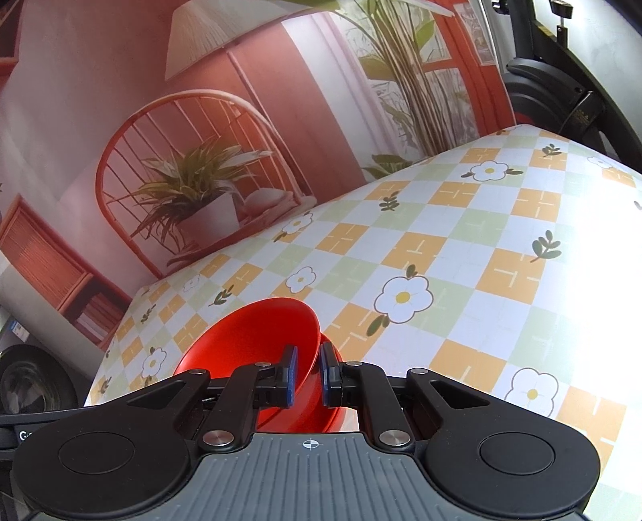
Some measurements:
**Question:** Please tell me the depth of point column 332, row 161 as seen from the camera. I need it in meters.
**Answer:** about 0.573 m

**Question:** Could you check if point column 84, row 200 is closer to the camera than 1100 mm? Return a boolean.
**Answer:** true

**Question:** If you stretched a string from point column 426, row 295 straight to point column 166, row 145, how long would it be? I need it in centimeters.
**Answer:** about 52.1 cm

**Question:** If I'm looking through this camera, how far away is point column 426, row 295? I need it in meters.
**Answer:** about 0.262 m

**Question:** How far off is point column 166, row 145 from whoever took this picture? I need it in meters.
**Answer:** about 0.490 m

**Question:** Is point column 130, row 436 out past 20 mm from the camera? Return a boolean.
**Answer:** true

